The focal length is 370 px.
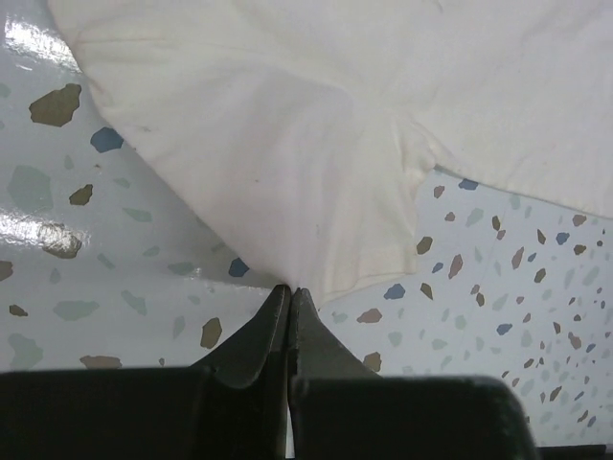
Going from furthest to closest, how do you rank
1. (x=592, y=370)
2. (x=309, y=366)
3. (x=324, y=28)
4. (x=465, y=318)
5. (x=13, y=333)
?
(x=592, y=370) → (x=465, y=318) → (x=324, y=28) → (x=13, y=333) → (x=309, y=366)

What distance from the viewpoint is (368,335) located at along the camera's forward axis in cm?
27.9

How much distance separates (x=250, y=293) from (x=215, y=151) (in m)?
0.089

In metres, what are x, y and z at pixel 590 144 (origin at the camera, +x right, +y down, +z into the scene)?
(0.255, -0.082, 0.339)

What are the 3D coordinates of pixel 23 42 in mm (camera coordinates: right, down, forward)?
(-132, -87, 168)

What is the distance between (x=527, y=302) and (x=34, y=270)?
37.9cm

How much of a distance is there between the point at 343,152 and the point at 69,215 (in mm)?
157

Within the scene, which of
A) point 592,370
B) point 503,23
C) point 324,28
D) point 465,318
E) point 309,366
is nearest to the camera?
point 309,366

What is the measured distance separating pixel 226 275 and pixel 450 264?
0.178m

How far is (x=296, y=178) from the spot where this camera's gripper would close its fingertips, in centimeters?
9.5

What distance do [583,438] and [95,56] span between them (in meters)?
0.593

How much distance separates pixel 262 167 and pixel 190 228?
5.4 centimetres

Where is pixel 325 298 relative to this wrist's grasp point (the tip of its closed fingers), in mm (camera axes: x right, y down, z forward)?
(17, 20, 104)

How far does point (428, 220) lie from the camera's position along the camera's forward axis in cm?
28.1

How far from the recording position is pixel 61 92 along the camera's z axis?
0.177 metres

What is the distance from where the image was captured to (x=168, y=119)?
0.193 m

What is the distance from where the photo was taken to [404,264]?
274 millimetres

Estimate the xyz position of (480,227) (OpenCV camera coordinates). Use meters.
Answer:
(0.137, -0.005, 0.304)

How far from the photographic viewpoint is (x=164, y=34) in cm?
18.4

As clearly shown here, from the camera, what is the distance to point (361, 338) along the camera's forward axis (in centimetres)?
27.7

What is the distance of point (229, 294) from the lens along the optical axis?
23.0 centimetres

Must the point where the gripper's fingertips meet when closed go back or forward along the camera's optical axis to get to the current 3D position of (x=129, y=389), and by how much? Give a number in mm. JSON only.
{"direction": "back", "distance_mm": 116}

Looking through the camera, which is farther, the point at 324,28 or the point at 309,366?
the point at 324,28

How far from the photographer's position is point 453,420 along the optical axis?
31mm

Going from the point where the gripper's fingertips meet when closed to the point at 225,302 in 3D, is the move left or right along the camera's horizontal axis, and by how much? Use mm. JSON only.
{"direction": "left", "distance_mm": 46}

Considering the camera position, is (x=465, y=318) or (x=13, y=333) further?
(x=465, y=318)
